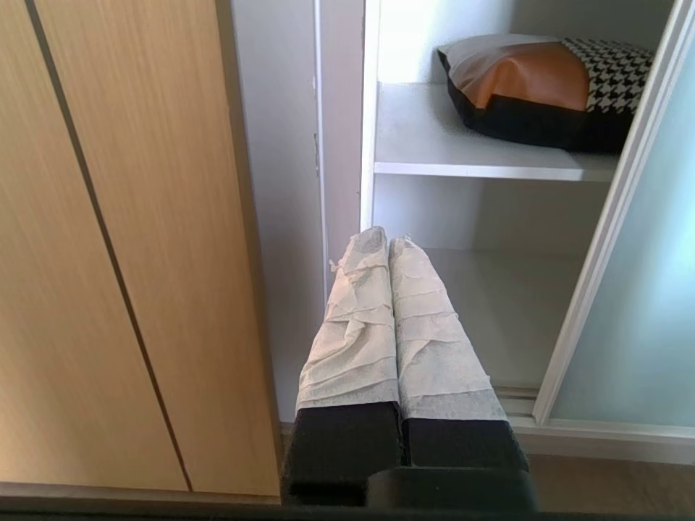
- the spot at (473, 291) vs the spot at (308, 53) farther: the spot at (473, 291)
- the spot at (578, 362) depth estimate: 81.4 cm
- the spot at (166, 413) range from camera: 63.2 cm
